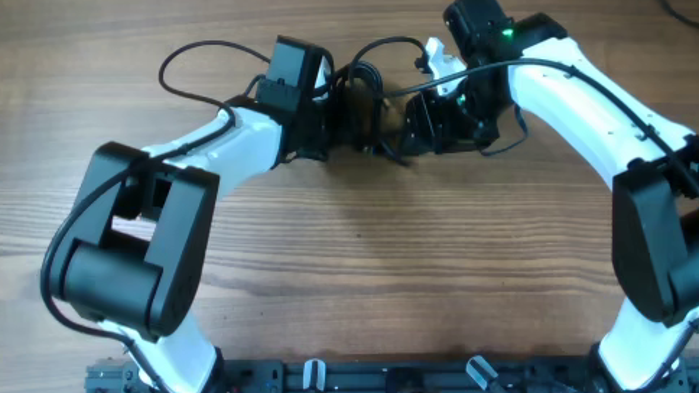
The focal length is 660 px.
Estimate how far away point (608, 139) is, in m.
0.501
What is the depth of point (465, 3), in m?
0.703
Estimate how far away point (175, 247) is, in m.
0.467
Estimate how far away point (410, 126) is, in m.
0.819
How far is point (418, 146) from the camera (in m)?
0.780
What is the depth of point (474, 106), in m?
0.737
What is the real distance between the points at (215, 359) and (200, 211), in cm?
28.7
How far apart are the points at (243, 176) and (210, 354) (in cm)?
20.0
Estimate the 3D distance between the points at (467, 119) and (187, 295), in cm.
38.0
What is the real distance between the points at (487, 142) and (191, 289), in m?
0.435
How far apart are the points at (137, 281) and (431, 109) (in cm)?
40.4
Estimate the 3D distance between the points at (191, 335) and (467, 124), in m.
0.370
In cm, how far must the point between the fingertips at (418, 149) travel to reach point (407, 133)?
4.4
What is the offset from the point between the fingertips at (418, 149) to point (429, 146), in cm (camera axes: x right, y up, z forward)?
0.8, 0.4, -8.6
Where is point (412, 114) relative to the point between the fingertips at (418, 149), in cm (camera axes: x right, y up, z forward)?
-1.2, 4.2, -7.7
